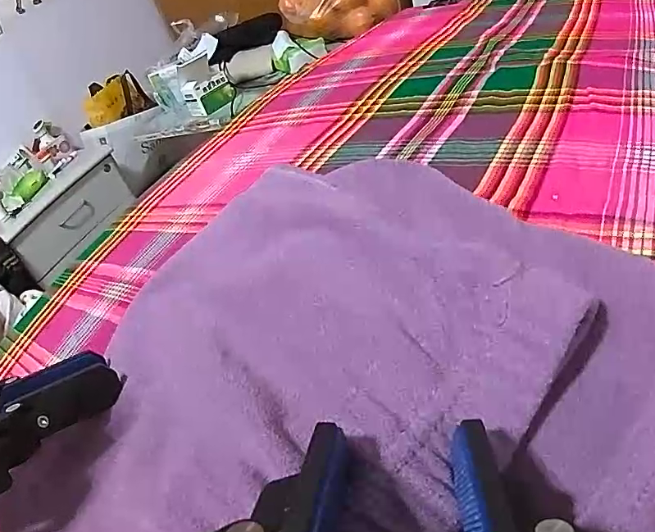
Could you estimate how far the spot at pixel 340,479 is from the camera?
10.3 centimetres

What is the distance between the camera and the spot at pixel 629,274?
12.9 centimetres

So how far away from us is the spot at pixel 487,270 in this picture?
14.8 centimetres

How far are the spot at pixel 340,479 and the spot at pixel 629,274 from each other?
10.1 centimetres

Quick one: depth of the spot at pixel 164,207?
37.1 centimetres

